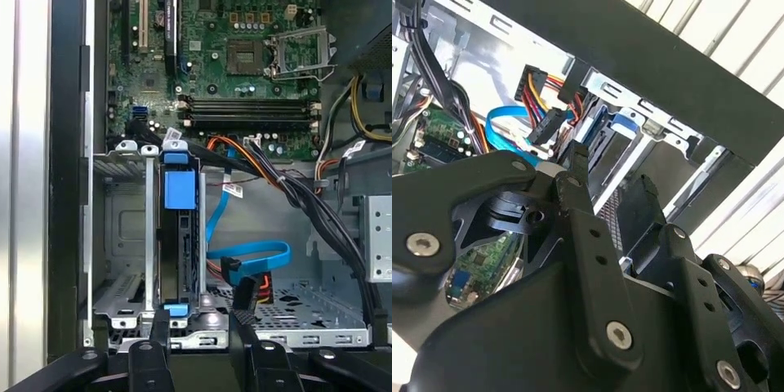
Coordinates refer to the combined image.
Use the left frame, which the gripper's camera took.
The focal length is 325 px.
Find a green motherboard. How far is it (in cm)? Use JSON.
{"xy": [240, 49], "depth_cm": 37.3}
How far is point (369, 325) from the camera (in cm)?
22.1
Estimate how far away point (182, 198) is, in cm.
22.7
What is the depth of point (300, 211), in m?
0.39
